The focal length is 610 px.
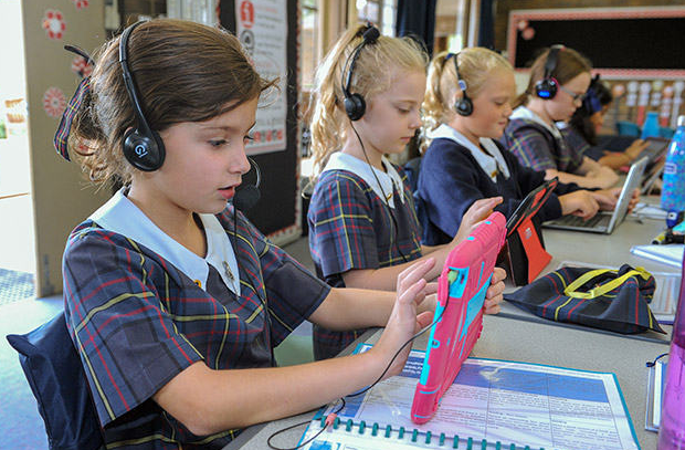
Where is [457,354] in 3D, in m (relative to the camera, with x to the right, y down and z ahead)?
(0.15, 0.17, 0.79)

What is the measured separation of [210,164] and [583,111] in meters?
3.17

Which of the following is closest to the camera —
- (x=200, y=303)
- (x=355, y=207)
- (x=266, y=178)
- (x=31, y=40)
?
(x=200, y=303)

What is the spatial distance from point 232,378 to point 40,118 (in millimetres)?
2216

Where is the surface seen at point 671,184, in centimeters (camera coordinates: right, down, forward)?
(114, -14, 210)

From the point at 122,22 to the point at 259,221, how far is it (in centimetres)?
127

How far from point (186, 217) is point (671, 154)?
184cm

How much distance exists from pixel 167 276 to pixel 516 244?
78 centimetres

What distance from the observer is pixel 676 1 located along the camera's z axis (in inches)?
252

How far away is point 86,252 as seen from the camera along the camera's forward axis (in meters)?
0.73

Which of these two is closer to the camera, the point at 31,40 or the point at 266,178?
the point at 31,40

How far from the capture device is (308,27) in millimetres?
5154

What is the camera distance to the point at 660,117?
6557 millimetres

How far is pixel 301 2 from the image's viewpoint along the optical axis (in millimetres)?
3640

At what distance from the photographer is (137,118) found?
0.78 m

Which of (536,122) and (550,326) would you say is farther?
(536,122)

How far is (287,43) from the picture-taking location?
11.5 ft

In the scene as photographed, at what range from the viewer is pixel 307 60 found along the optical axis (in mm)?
5360

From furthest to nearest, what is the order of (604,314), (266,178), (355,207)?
(266,178) > (355,207) > (604,314)

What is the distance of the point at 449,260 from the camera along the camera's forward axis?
25.3 inches

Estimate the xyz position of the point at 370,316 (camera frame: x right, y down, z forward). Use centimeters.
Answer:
(5, 16, 105)

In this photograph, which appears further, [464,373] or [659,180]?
[659,180]

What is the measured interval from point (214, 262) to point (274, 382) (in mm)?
240
